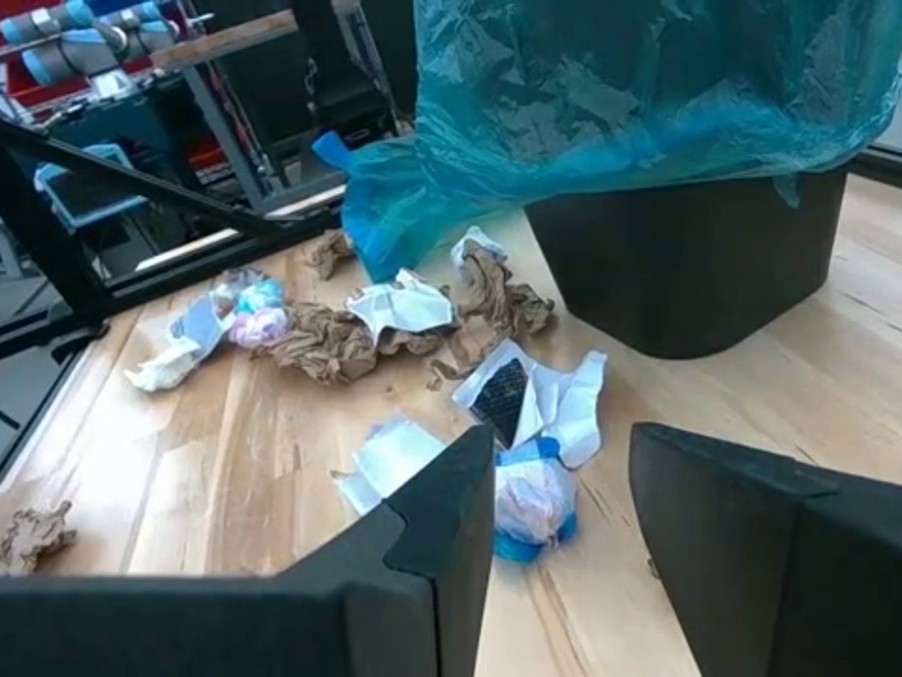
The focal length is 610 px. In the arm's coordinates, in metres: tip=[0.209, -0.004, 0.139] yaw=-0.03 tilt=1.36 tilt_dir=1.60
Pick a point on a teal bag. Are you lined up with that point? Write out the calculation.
Teal bag: pixel (654, 85)
Where the gripper would land if lowered vertically: below the image
Gap right in the image: about 0.057 m
Gap up in the image: about 0.187 m
Image right, in the arm's axes = (cos(yaw), sin(yaw)) = (cos(-0.03), sin(-0.03)) = (1.000, -0.030)
Image up, in the arm's axes = (-sin(yaw), cos(yaw)) = (0.030, 1.000)
Move = gap right * image right + gap up * image up = 0.057 * (1.000, -0.030) + 0.187 * (0.030, 1.000) = (0.063, 0.185) m
Goal = tip + move = (0.209, -0.004) + (0.063, 0.185) = (0.272, 0.181) m
Length of the move = sqrt(0.063^2 + 0.185^2) = 0.195 m
Lined up (within 0.02 m)? 0.195 >= 0.02, so no
